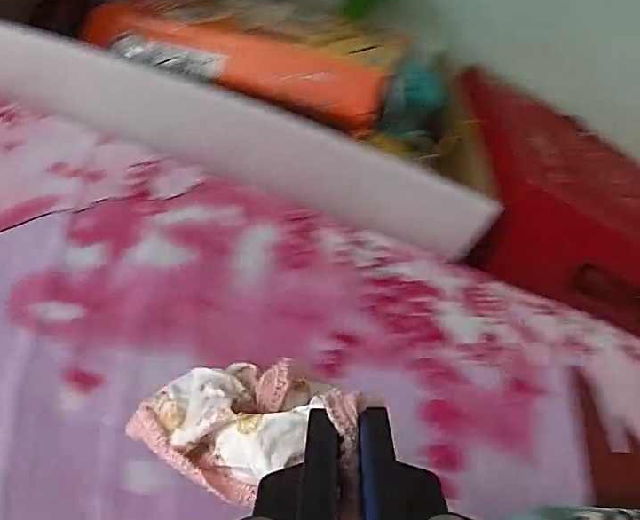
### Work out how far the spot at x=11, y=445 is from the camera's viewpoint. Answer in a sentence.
The spot at x=11, y=445 appears at a camera distance of 0.174 meters.

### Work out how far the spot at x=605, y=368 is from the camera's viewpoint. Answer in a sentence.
The spot at x=605, y=368 appears at a camera distance of 0.362 meters.

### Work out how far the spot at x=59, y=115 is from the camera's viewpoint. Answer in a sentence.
The spot at x=59, y=115 appears at a camera distance of 0.325 meters.

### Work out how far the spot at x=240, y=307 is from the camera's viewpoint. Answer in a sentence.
The spot at x=240, y=307 appears at a camera distance of 0.268 meters.

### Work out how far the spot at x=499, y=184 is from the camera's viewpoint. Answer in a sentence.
The spot at x=499, y=184 appears at a camera distance of 0.465 meters.

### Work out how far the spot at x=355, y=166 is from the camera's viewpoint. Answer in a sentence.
The spot at x=355, y=166 appears at a camera distance of 0.355 meters.

